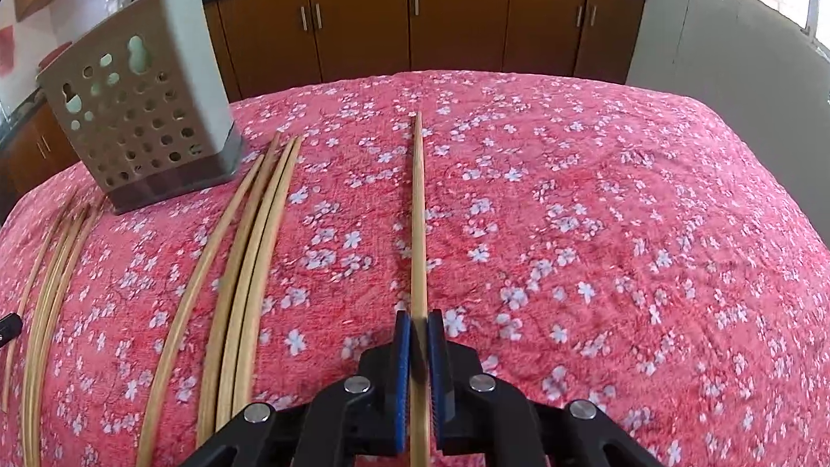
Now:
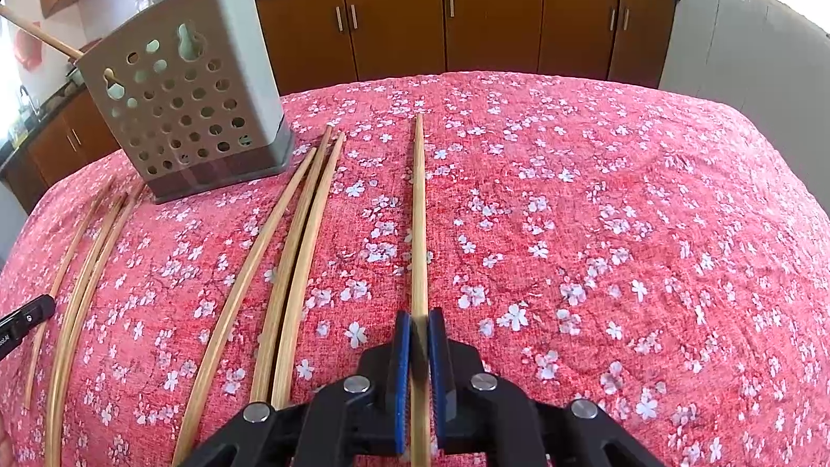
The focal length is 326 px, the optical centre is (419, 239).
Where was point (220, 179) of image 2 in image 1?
[174, 189]
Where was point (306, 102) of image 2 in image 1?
[259, 107]
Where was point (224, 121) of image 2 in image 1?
[174, 131]
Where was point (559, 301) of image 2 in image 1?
[499, 306]
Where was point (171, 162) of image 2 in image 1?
[127, 173]
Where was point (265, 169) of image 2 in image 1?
[215, 177]
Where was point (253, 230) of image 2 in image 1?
[202, 240]
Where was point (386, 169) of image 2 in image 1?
[329, 174]
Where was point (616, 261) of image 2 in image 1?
[562, 262]
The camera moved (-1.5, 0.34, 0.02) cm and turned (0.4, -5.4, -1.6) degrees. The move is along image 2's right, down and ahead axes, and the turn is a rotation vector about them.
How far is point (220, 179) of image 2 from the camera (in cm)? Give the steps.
In image 1: (174, 189)
Lens distortion: too large to triangulate
Depth by eye ~ 20.1 cm
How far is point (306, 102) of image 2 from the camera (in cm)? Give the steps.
In image 1: (259, 107)
Lens distortion: too large to triangulate
Depth by eye ~ 27.5 cm
